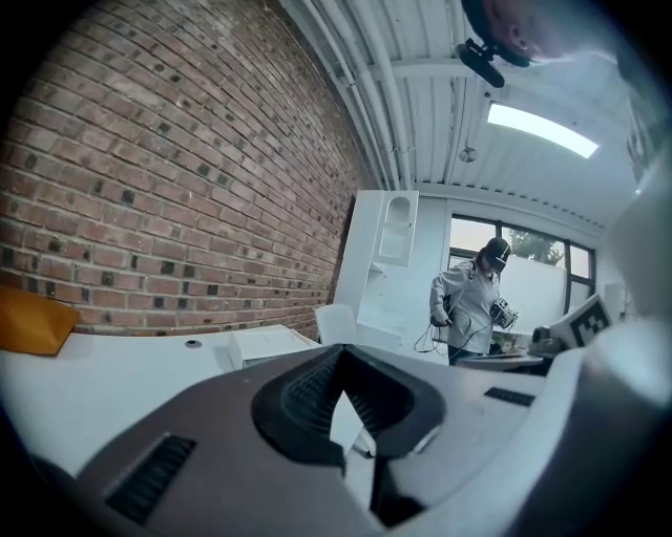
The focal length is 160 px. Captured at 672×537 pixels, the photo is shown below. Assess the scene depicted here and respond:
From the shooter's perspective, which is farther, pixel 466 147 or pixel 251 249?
pixel 466 147

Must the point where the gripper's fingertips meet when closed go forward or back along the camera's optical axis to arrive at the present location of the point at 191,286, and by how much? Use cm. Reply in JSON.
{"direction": "forward", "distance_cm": 33.6}

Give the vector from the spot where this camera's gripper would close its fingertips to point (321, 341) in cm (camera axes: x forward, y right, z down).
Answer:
(64.8, -9.1, 32.0)

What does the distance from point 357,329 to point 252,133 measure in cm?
136.9

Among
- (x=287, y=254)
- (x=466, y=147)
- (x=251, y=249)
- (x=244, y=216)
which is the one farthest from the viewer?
(x=466, y=147)

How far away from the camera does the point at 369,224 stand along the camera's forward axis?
130.8cm

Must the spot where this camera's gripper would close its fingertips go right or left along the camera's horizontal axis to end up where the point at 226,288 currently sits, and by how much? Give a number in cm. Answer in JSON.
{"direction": "left", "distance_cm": 47.0}

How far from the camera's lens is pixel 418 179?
2.304 meters

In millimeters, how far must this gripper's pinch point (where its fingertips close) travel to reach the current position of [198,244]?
620

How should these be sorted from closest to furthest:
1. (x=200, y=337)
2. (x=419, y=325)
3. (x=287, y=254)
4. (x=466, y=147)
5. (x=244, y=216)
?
(x=200, y=337) < (x=244, y=216) < (x=287, y=254) < (x=466, y=147) < (x=419, y=325)

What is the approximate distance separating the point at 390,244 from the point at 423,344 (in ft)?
5.824

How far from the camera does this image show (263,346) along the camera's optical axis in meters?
0.429

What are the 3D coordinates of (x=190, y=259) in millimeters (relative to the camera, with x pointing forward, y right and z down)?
(432, -511, -29)

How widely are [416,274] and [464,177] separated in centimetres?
170.9

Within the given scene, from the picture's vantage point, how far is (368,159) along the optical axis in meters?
1.683

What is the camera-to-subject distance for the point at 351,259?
132.7 cm

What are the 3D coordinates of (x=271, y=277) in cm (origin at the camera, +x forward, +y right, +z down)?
(78.9, -34.8, 4.9)

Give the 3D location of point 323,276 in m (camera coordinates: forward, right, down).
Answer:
(1.263, -0.114, 0.068)

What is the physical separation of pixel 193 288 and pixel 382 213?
52.63 inches

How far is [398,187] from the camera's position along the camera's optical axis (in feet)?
6.681

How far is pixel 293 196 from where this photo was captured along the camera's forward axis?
2.677 feet

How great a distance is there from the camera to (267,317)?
2.619ft

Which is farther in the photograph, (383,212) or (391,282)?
(391,282)

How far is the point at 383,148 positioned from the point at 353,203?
0.762m

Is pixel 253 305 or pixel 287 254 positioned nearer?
pixel 253 305

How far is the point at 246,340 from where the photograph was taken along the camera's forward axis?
42.9 centimetres

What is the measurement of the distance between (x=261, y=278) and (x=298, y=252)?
292mm
